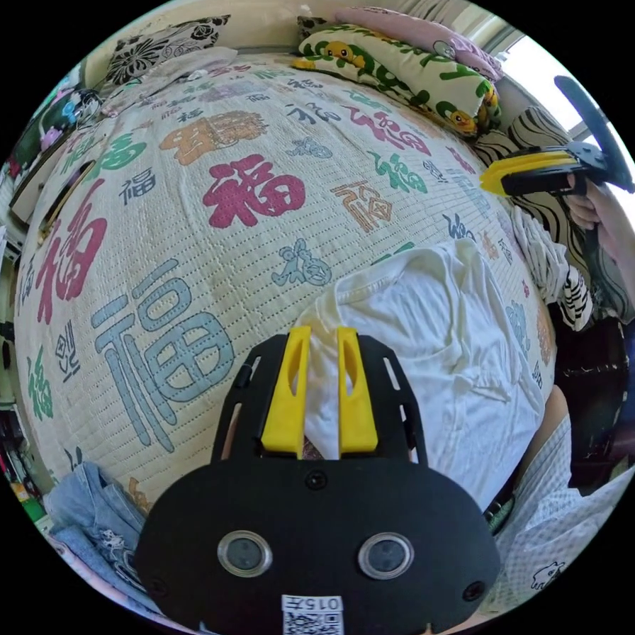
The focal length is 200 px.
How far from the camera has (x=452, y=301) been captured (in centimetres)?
28.7

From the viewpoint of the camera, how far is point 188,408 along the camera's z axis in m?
0.180

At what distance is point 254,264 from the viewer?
0.751 ft

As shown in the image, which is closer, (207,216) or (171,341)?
(171,341)

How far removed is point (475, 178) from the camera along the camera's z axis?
19.21 inches

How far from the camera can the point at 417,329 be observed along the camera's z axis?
260mm

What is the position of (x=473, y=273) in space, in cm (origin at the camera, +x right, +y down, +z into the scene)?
(31.2, -9.1, 31.9)

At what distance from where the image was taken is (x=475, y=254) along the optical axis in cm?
33.2

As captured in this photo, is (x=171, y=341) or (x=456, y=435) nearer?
(x=171, y=341)

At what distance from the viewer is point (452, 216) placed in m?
0.344

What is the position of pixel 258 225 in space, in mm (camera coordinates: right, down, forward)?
(-79, -122, 242)

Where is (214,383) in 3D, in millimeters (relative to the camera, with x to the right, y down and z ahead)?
(-113, 71, 194)

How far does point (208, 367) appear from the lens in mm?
196

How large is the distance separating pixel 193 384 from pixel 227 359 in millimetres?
50

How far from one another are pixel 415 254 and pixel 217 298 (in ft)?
0.924

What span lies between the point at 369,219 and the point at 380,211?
0.033 m

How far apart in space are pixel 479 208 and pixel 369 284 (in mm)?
517

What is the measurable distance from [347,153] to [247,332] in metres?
0.383

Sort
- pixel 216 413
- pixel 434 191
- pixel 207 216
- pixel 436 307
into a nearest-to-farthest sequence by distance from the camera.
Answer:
pixel 216 413 < pixel 207 216 < pixel 436 307 < pixel 434 191

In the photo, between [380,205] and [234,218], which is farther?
[380,205]

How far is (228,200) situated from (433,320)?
0.348m

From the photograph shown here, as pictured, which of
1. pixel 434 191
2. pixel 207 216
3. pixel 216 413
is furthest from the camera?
pixel 434 191

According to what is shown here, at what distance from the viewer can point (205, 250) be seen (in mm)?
222
